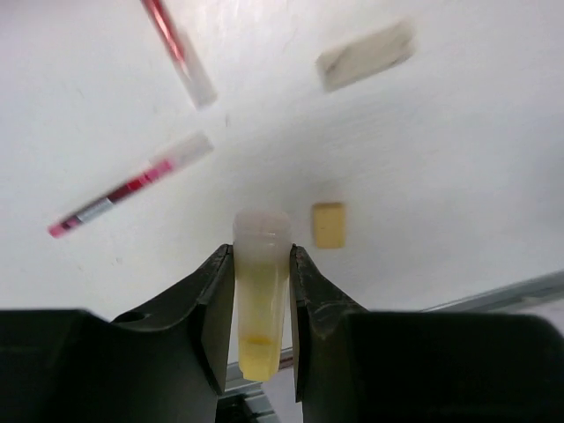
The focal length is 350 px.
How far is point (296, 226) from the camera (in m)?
0.264
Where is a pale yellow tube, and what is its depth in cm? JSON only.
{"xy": [261, 304], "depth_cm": 15.5}
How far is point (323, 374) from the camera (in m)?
0.055
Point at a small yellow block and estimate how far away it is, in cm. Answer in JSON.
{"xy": [329, 225], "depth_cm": 25.3}
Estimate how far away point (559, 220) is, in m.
0.262
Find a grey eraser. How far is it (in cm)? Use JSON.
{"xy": [366, 55], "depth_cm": 20.9}
